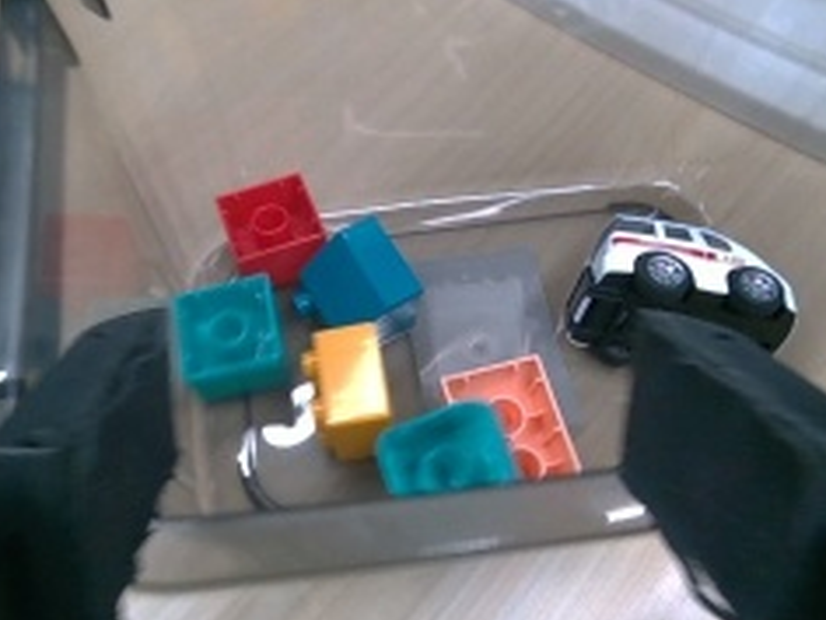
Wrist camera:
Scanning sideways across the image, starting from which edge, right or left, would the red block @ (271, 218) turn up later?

right

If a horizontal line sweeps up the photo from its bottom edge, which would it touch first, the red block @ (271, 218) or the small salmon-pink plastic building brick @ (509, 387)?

the small salmon-pink plastic building brick

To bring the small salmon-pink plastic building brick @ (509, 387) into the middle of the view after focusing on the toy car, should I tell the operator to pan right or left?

left

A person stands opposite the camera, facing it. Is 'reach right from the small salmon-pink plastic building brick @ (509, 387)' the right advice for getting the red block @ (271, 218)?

yes

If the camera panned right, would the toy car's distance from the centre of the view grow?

no

